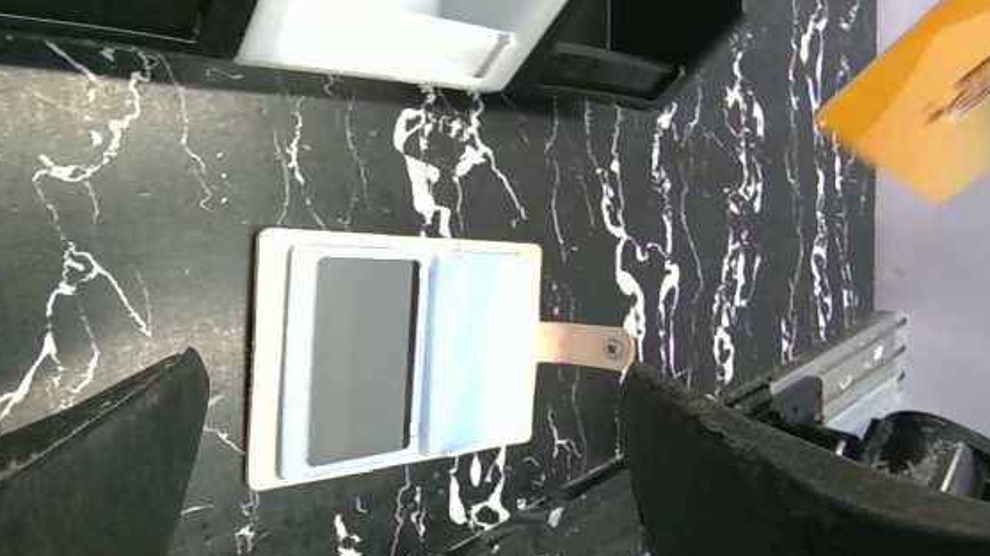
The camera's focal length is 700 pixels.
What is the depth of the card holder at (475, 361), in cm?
32.6
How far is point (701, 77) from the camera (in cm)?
44.8
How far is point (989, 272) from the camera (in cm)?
63.2
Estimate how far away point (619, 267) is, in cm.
41.0
